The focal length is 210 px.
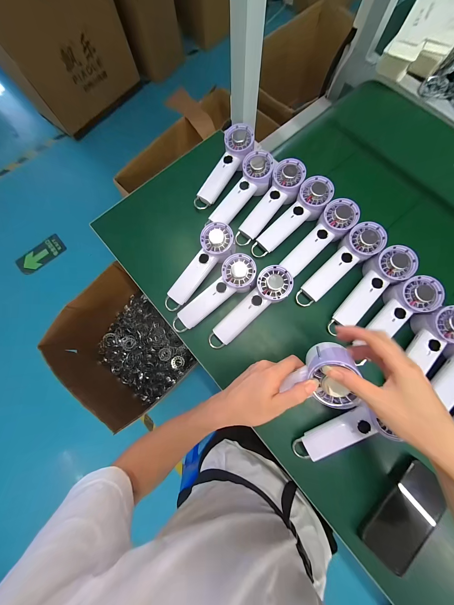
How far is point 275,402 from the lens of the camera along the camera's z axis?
0.261 m

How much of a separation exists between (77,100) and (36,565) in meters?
2.349

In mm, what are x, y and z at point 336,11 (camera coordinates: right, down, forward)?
(611, -1633, 1155)

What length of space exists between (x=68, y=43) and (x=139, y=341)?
191.3cm

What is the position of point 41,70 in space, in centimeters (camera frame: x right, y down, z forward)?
(-115.0, -144.1, 127.8)

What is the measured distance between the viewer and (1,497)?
122.1 centimetres

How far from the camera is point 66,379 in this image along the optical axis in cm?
83.0

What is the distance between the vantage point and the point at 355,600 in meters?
0.895

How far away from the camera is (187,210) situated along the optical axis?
1.863 ft

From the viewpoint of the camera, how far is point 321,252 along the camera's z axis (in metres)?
0.414

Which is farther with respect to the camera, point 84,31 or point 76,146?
point 76,146

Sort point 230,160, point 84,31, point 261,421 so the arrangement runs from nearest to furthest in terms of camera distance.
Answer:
point 261,421 → point 230,160 → point 84,31

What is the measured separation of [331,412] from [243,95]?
63.6 centimetres

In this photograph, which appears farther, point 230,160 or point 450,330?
point 230,160

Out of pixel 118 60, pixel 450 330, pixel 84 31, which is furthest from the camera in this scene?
pixel 118 60

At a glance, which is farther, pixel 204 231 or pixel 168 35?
pixel 168 35

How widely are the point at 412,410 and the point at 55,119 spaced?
241.5cm

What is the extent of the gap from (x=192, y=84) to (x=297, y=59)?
1015mm

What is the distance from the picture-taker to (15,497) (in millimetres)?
1262

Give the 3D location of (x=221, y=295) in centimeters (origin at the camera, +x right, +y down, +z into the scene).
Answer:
(-1.1, -1.3, 39.5)

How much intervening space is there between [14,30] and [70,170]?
701 millimetres

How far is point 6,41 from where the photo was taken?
1107mm

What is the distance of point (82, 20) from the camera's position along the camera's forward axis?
4.174ft
